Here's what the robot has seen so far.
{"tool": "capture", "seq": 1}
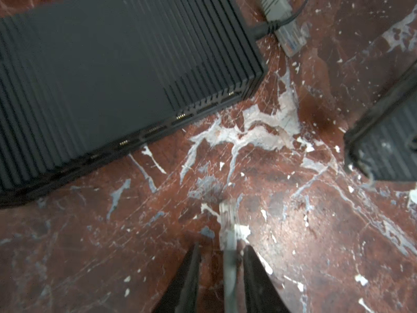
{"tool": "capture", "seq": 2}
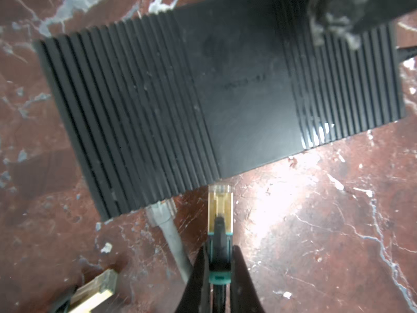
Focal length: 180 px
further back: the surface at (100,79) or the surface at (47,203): the surface at (47,203)
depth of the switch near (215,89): 70mm
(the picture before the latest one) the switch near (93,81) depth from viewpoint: 80mm
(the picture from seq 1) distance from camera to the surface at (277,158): 108mm
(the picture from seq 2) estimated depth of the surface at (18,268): 102mm
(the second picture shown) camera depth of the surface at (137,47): 68mm
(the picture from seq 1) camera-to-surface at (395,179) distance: 57mm
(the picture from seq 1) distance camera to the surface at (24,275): 94mm
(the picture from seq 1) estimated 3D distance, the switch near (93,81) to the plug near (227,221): 93mm
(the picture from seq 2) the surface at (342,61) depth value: 71mm
